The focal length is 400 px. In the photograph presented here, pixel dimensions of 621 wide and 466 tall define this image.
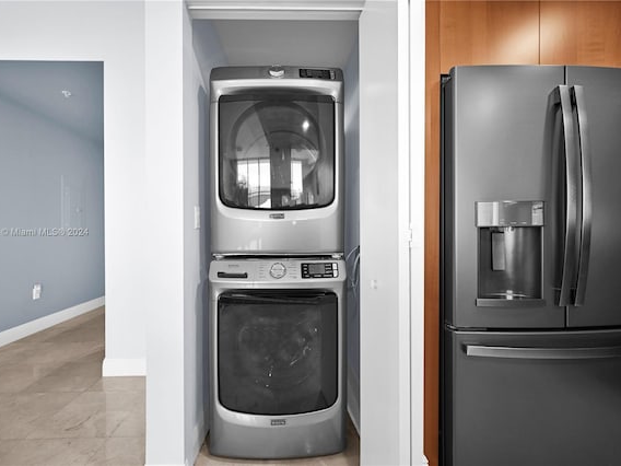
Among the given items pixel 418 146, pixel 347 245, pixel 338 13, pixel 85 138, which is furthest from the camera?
pixel 85 138

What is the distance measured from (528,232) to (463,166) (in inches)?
12.5

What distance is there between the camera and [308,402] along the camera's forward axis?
2022mm

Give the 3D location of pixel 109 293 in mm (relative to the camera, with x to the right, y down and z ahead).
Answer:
(-1568, 474, 3110)

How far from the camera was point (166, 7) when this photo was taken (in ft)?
5.59

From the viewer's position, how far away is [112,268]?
3.13 meters

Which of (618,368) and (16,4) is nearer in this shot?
(618,368)

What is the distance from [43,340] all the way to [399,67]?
4.38m

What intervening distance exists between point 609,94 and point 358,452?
1912mm

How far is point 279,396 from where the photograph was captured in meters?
2.00

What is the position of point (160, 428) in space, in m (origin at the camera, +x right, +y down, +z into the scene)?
(-0.65, 0.85, 1.74)

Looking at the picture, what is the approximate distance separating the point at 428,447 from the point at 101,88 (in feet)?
13.0

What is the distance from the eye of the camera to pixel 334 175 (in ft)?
6.87

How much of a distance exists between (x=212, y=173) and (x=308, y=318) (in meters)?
0.88

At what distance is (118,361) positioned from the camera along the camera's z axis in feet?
10.2

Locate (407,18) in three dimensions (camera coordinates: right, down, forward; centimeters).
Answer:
(29, -64, 122)

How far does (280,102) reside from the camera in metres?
2.07

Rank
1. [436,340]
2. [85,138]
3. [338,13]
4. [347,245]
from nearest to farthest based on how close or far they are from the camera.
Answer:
[436,340]
[338,13]
[347,245]
[85,138]

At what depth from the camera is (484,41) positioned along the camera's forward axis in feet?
4.71

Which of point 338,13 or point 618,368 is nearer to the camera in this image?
point 618,368

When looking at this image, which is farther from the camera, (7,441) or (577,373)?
(7,441)

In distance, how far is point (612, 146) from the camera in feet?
4.55

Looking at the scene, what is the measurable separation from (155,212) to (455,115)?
1.24 meters
